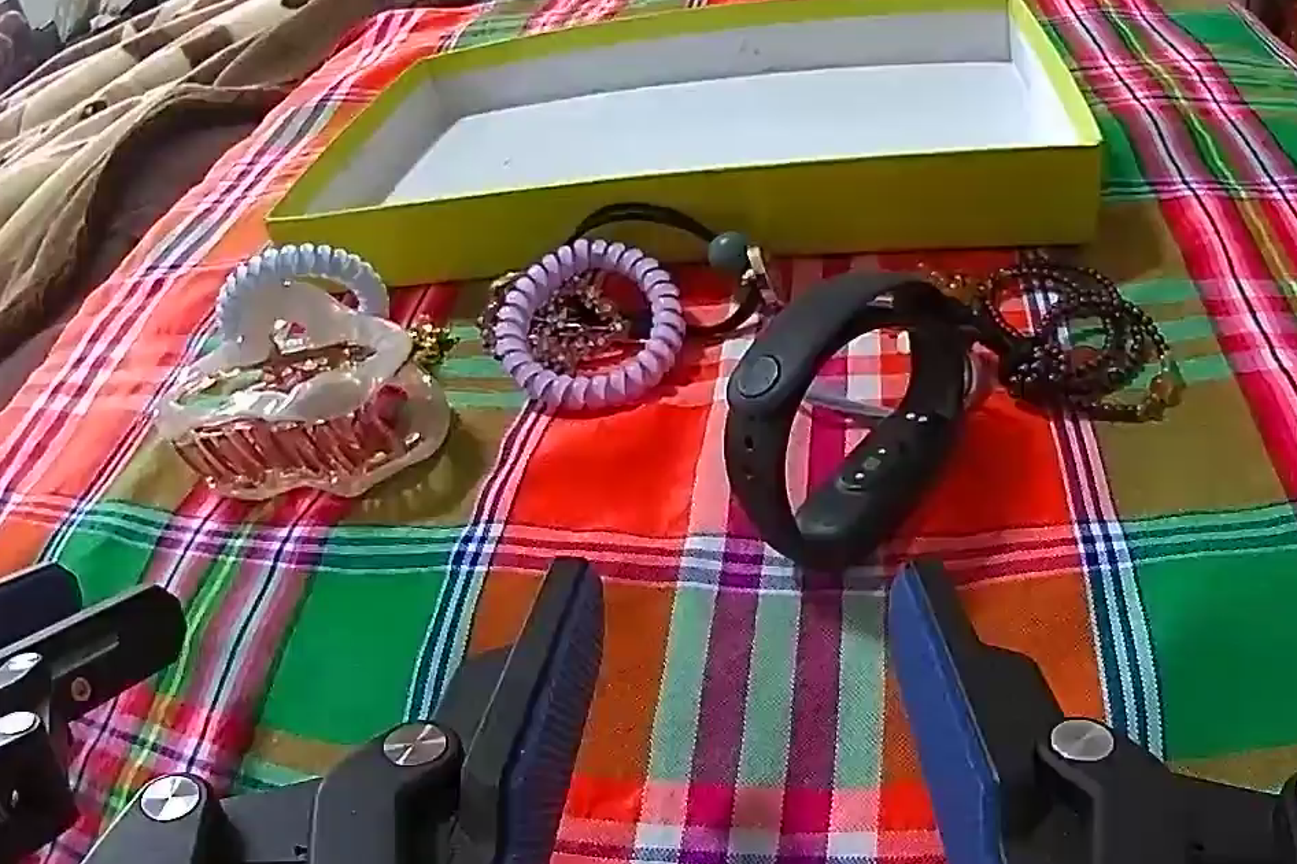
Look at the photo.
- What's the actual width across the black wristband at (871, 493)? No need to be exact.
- I'd say 60mm.
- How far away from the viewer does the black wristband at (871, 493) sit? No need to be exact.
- That's 172mm.
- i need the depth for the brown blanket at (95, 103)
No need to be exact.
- Approximately 760mm.
